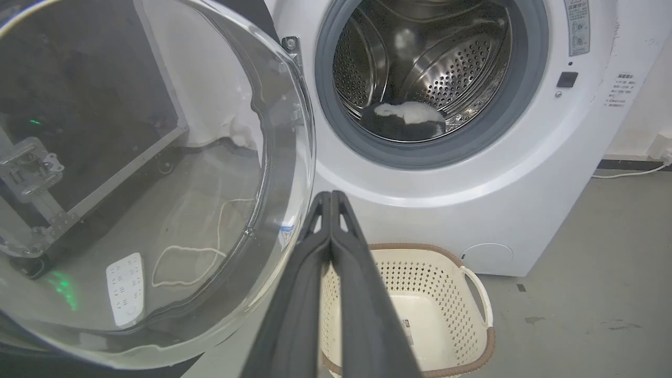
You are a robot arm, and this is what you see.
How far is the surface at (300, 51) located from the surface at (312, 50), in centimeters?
1.9 cm

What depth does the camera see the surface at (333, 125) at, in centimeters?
46.2 cm

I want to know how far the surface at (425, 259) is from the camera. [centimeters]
54.9 cm

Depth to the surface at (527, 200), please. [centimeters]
46.5 cm

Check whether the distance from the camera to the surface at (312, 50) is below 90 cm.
yes

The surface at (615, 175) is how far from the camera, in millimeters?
898 mm

